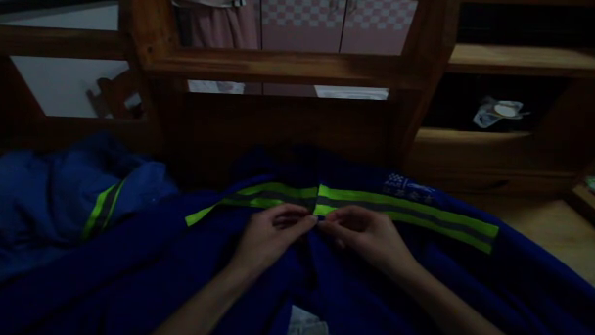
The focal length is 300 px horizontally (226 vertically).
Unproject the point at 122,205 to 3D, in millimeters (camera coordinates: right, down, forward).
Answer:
(-211, 58, 387)

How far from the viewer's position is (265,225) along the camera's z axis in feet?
1.283

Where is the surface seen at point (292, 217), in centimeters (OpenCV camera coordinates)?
(-0.7, 8.4, 43.5)

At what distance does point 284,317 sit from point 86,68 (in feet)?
3.098

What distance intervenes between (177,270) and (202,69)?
306 mm

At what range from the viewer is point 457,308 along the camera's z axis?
339mm

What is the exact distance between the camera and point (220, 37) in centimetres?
117.4

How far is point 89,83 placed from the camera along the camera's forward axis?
86.2 centimetres

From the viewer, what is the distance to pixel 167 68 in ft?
1.157

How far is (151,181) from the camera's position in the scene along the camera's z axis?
41.2 centimetres

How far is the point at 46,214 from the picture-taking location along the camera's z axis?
0.385 meters

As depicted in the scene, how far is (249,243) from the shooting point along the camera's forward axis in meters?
0.368

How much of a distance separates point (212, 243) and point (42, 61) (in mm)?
839

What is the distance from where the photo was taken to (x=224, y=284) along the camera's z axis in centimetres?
32.4

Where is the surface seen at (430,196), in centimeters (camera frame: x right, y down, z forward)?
(16.9, 4.6, 40.6)
